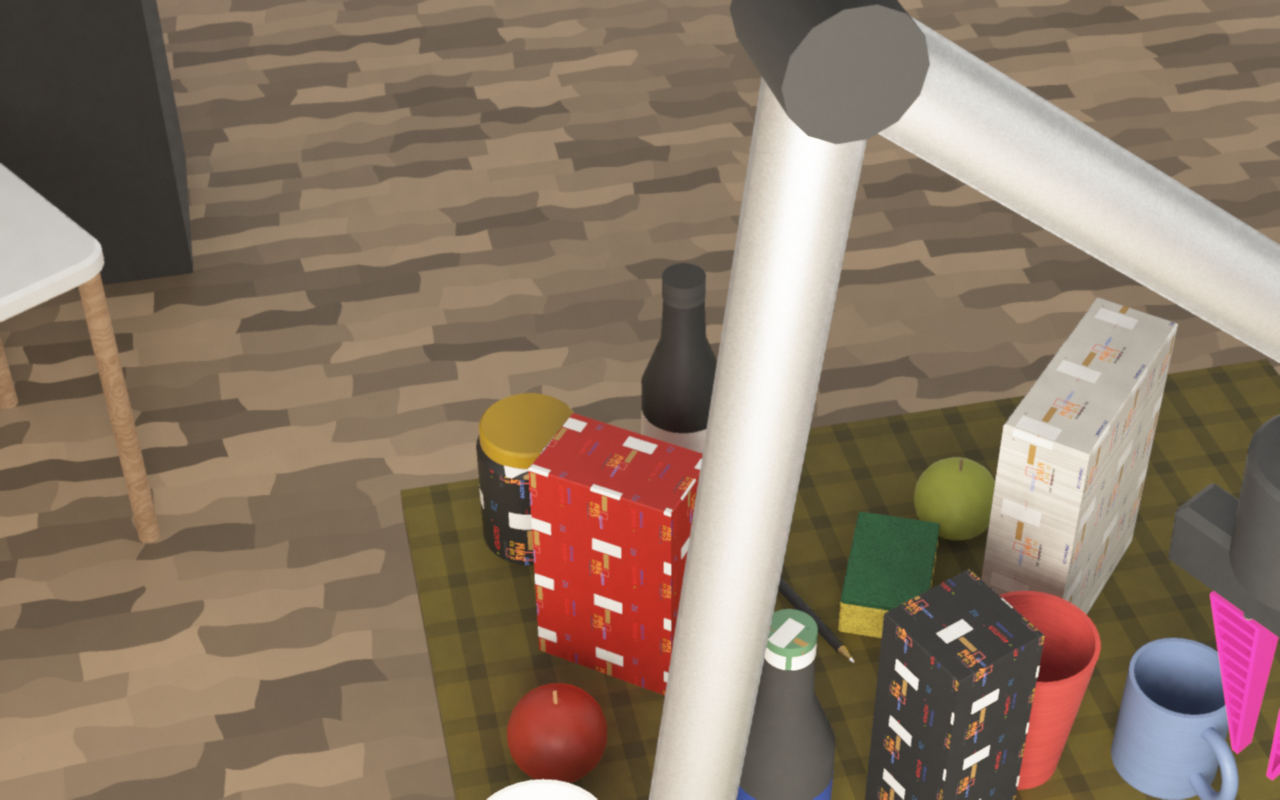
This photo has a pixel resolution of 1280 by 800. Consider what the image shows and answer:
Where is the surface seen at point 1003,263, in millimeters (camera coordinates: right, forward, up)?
(571, 3032, 214)

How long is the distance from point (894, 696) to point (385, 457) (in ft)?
5.279

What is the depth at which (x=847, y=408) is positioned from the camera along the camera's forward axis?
2.764m

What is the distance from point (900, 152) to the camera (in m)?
3.282

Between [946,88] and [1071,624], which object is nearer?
[946,88]

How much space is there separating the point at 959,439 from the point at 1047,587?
261mm

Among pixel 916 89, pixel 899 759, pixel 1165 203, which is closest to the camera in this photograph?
pixel 916 89

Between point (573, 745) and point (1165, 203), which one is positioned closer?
point (1165, 203)

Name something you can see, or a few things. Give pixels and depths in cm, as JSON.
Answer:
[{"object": "bottle", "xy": [788, 720], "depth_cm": 108.6}, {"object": "mug", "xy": [1168, 738], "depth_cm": 122.4}]

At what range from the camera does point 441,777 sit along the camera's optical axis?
2.256 meters

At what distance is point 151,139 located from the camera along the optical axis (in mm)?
2865

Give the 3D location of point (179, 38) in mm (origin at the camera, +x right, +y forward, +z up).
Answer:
(-860, 3606, 675)

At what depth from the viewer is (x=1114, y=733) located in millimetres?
1285

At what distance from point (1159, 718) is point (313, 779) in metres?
1.279

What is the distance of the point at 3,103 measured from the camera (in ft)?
9.112

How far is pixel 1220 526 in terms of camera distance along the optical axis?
979 mm

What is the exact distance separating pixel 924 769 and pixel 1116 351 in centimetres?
31.8

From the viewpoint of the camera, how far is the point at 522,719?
1.247 metres
